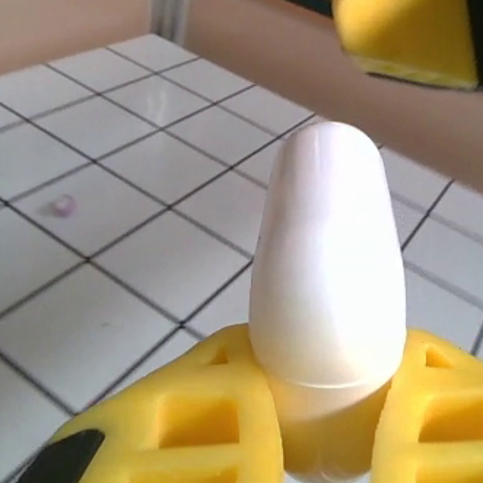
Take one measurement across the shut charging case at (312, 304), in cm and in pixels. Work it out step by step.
Real size ≈ 2.0 cm
Opposite edges: (250, 304), (404, 304)
Size in the image = 404 − 250 = 154 px
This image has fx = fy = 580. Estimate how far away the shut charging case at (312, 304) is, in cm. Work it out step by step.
Distance from the camera = focal length × real size / size in the image = 580 × 2.0 / 154 = 7.5 cm
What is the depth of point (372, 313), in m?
0.072
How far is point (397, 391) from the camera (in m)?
0.071
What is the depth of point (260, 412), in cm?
6.6
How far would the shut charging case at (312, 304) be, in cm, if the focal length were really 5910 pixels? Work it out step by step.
Distance from the camera = focal length × real size / size in the image = 5910 × 2.0 / 154 = 76.8 cm
